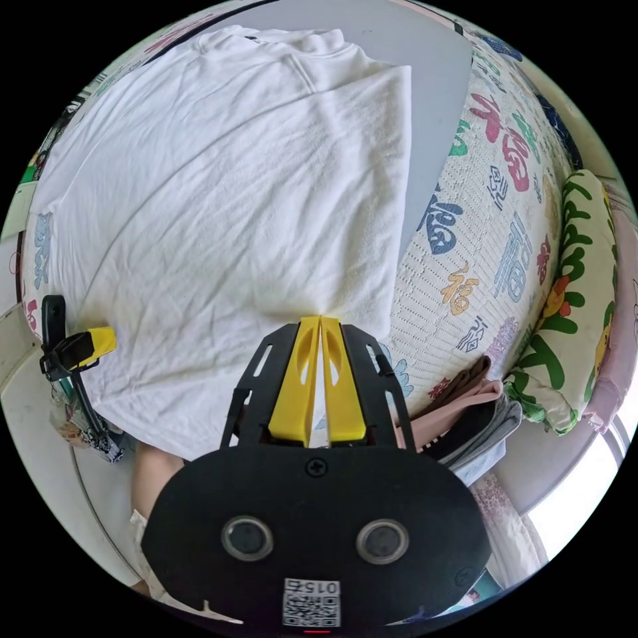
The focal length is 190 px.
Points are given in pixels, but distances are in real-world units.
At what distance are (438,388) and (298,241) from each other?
0.383 meters

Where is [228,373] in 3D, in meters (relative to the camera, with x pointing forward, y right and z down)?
(0.220, -0.117, 0.059)

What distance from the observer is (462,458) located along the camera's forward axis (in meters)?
0.254

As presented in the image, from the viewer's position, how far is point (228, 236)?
0.513ft

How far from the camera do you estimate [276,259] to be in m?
0.173

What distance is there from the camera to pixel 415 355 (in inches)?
11.16

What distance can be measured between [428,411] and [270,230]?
0.439 meters

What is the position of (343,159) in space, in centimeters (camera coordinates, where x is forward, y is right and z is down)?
(14.0, 2.3, -16.2)

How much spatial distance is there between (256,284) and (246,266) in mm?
21

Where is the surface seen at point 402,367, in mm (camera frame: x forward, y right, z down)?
(289, 135, 67)

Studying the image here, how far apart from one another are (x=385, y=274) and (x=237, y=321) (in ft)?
0.536

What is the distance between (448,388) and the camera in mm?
341

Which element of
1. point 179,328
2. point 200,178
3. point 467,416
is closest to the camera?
point 200,178

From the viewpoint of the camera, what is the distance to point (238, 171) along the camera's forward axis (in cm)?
13.3

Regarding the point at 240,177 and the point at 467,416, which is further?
the point at 467,416

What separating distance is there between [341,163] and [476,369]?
44.8 cm

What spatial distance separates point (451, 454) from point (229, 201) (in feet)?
1.738

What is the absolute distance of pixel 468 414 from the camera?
0.952ft

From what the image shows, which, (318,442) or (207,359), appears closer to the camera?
(207,359)

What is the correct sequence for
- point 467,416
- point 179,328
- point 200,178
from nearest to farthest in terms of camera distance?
point 200,178, point 179,328, point 467,416

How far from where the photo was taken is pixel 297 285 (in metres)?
0.186

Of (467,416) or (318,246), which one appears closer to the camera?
(318,246)

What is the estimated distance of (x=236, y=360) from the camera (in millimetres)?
214
